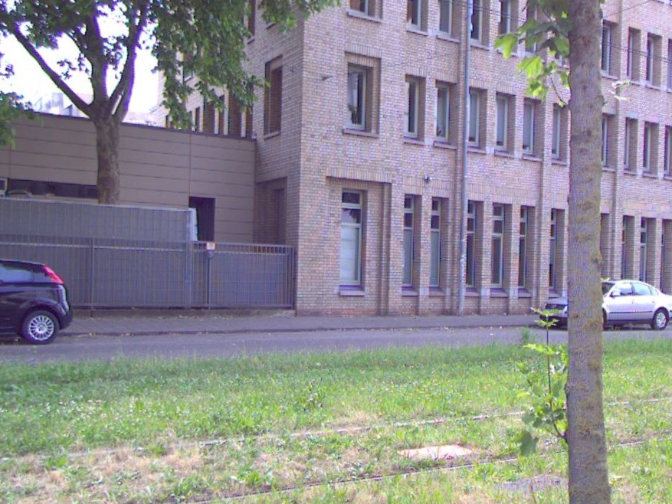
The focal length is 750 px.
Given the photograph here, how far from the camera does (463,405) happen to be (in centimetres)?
765

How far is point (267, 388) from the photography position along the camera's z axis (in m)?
7.86

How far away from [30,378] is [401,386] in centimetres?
432

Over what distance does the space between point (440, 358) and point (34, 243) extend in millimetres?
11069

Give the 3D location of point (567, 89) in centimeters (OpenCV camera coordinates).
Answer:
(100, -67, 326)

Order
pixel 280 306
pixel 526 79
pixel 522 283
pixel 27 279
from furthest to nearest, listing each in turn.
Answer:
pixel 522 283 > pixel 280 306 > pixel 27 279 > pixel 526 79

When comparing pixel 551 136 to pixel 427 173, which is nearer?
pixel 427 173

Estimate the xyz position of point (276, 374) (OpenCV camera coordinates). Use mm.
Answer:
(-745, 1482, 9499)

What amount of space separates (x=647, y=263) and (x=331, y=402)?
2494 centimetres

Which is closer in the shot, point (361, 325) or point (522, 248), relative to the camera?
point (361, 325)

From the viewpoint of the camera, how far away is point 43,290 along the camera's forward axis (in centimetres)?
1360

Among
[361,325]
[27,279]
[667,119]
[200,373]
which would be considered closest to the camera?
[200,373]

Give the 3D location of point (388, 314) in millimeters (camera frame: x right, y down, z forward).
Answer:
(1468, 1695, 21150)

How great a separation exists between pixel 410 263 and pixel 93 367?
15210mm

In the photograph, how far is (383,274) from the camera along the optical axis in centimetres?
2282

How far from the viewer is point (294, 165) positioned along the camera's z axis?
21363 millimetres

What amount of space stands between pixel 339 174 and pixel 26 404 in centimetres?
1586

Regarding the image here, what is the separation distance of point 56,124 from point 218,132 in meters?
4.70

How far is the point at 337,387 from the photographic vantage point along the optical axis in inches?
318

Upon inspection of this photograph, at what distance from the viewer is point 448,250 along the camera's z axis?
24.1m

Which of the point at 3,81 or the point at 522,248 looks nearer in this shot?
the point at 3,81

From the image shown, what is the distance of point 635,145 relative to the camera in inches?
1126

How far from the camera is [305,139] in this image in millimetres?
21350
